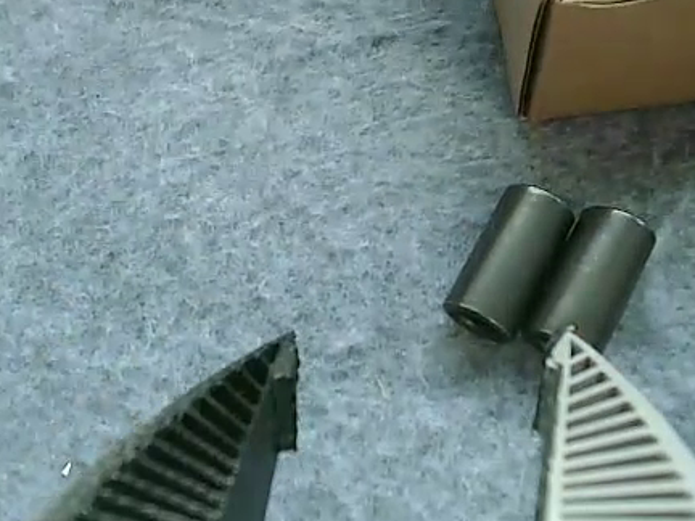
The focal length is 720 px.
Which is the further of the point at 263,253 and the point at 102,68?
the point at 102,68

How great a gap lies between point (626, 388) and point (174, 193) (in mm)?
131

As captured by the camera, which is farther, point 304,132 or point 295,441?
point 304,132

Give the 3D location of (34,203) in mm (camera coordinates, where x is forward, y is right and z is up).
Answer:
(203, -88, 16)

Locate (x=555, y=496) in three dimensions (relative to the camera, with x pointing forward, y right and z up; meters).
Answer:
(0.089, 0.025, -0.028)

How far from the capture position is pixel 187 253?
0.19 m

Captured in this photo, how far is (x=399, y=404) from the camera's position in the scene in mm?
173

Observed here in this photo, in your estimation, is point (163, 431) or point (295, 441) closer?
point (163, 431)

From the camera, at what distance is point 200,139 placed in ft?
0.67

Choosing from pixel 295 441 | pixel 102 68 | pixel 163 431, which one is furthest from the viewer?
pixel 102 68

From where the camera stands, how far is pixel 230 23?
214mm

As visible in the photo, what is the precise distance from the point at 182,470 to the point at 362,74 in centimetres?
13.6

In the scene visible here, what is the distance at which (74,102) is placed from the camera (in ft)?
0.70

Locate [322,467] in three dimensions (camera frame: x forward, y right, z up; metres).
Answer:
(0.171, -0.006, -0.048)

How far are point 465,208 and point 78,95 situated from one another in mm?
118

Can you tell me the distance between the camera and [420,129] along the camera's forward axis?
0.20 m

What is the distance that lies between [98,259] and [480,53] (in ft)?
0.39

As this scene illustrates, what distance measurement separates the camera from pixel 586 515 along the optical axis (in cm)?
8.6

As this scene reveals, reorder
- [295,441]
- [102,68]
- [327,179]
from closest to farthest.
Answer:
[295,441] < [327,179] < [102,68]

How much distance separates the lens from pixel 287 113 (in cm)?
20.2

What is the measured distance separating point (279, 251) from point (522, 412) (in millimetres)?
72

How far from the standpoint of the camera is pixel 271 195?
19.4cm

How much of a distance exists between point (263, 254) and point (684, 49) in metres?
0.11
